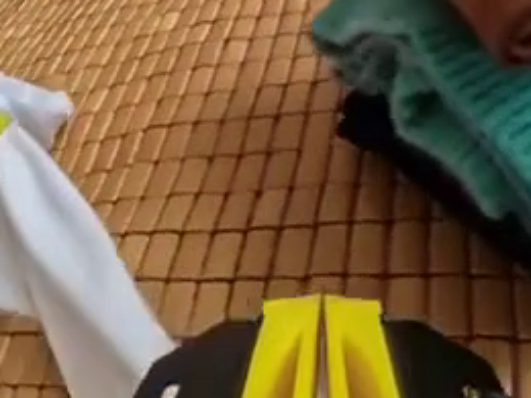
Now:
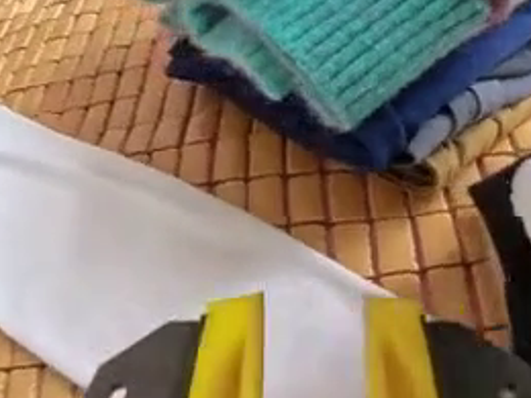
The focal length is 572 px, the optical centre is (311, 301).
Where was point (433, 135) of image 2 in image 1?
out of view
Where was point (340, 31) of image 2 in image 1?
out of view
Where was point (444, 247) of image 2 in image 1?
out of view
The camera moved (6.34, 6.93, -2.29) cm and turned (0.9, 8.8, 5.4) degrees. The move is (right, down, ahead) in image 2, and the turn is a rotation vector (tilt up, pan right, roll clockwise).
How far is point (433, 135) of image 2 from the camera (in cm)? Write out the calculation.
Same point in image 1: out of view, so can't triangulate
Estimated depth ≈ 32.6 cm
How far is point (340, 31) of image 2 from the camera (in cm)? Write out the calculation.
Same point in image 1: out of view, so can't triangulate
Estimated depth ≈ 27.0 cm
